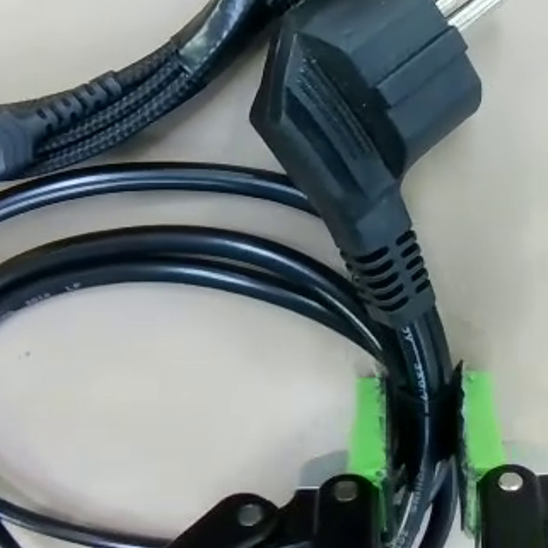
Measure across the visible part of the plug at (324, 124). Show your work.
Actual span ≈ 3.4 cm
Opposite edges: (253, 107), (429, 149)
Apparent span = √((429 − 253)² + (149 − 107)²) = 181 px
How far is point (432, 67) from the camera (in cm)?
10.3
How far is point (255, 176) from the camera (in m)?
0.139
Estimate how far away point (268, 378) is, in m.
0.162
